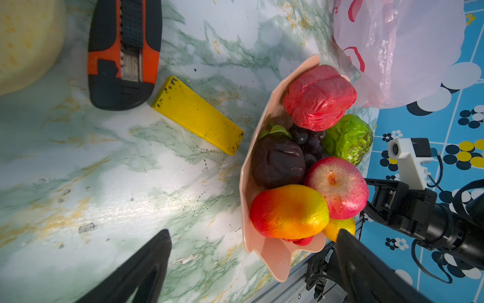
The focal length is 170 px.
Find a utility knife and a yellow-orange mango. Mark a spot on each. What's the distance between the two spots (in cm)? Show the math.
Utility knife: pixel (123, 52), depth ~ 11.6 cm
Yellow-orange mango: pixel (288, 212), depth ~ 14.2 cm
Offset in the image plane ~ 16.4 cm
Depth offset = 14.2 - 11.6 = 2.6 cm
Total distance = sqrt(offset in the image plane**2 + depth offset**2) = sqrt(16.4**2 + 2.6**2) = 16.6 cm
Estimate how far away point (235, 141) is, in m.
0.190
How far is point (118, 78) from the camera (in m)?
0.114
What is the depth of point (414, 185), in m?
0.267
